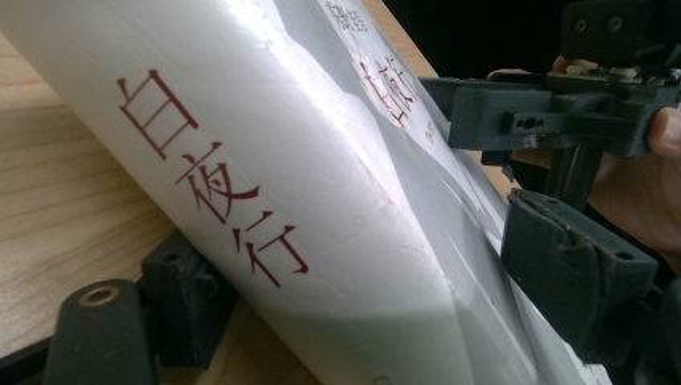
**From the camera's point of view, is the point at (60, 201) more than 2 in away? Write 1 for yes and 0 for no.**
1

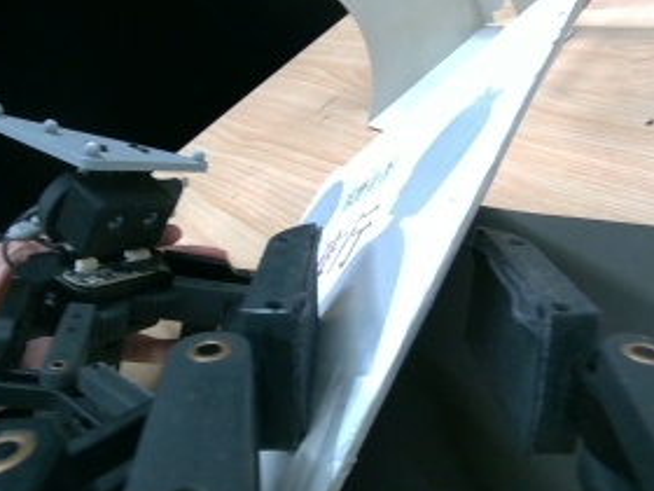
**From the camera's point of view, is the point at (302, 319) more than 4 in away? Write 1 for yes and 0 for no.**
0

